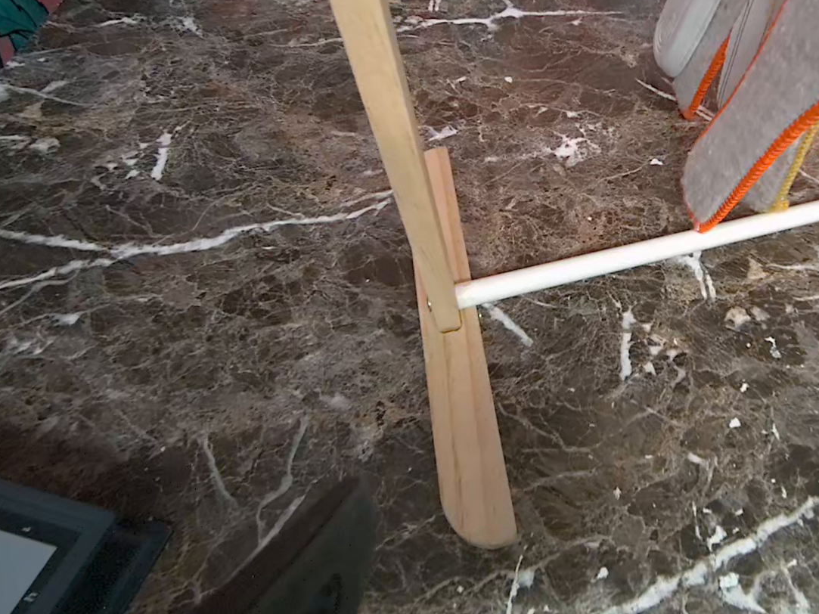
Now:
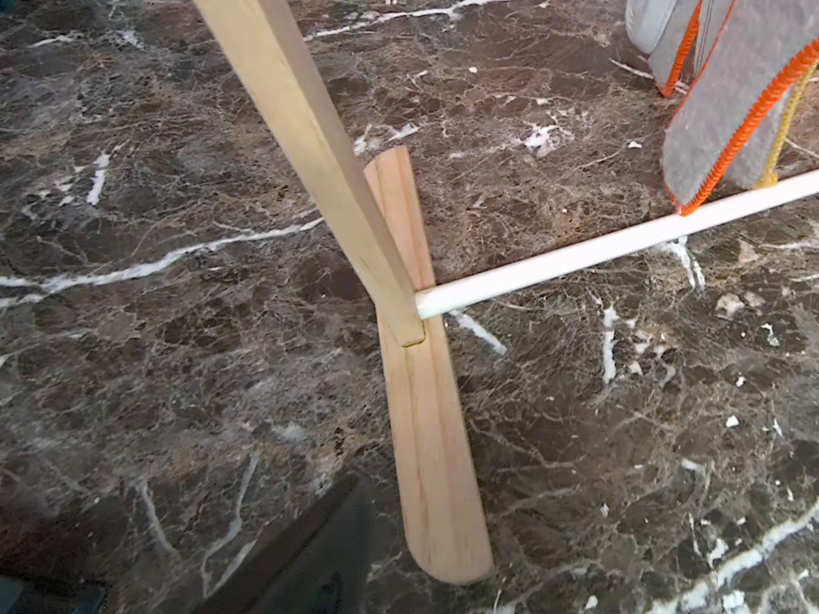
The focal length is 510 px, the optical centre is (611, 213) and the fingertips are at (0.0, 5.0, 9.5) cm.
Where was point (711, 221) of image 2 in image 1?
[725, 239]
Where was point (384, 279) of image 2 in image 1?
[438, 270]
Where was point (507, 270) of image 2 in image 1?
[540, 269]
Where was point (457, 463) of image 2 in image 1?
[487, 440]
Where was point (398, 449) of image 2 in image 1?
[435, 423]
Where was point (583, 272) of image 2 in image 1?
[605, 277]
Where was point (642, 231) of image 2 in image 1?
[663, 243]
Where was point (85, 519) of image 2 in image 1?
[152, 464]
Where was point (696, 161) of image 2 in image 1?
[716, 184]
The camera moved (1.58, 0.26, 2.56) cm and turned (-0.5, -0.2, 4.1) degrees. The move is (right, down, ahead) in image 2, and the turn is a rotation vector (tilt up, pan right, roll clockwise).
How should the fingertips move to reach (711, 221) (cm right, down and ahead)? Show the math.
In image 1: (725, 239)
Lens distortion: small
Without the rotation = (725, 239) rotated by (0.5, 0.2, -4.1) degrees = (728, 226)
Disparity in x = 728 - 711 = 17 px
Pixels from centre = 728 - 611 = 117 px
Depth = (focal length * move right - pixels from centre * move ahead) / disparity = (510 * 1.58 - 117 * 2.56) / 17 = (805.8 - 299.52) / 17 = 506.28 / 17 = 29.8 cm
Right of the camera = (x - centre x) * depth / focal length = (711 - 611) * 29.8 / 510 = 5.8 cm
Down from the camera = (y - centre y) * depth / focal length = (221 - 213) * 29.8 / 510 = 0.5 cm
Offset = (right, down, depth) - fingertips = (5.8, 0.5, 29.8) - (0.0, 5.0, 9.5) = (5.8, -4.5, 20.3) cm
Between the fingers? no
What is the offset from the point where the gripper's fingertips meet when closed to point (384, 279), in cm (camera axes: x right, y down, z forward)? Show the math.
In image 1: (438, 270)
Lens distortion: small
Without the rotation = (438, 270) rotated by (0.5, 0.2, -4.1) degrees = (445, 278)
Disparity in x = 445 - 384 = 61 px
Pixels from centre = 445 - 611 = -166 px
Depth = (focal length * move right - pixels from centre * move ahead) / disparity = (510 * 1.58 - (-166) * 2.56) / 61 = (805.8 - (-424.96)) / 61 = 1230.76 / 61 = 20.2 cm
Right of the camera: about -9.0 cm
Down from the camera: about 2.4 cm
Offset = (right, down, depth) - fingertips = (-9.0, 2.4, 20.2) - (0.0, 5.0, 9.5) = (-9.0, -2.6, 10.7) cm
Between the fingers? no
